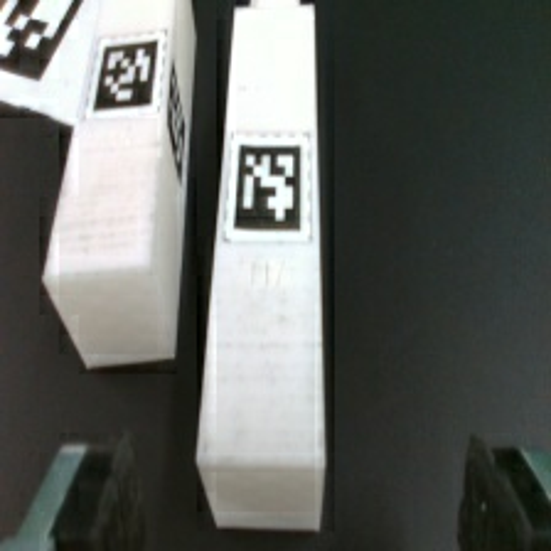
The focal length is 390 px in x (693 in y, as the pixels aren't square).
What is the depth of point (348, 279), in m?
0.144
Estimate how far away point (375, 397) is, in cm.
12.8
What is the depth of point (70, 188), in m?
0.122
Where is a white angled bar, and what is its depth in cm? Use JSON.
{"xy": [261, 448], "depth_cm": 9.1}
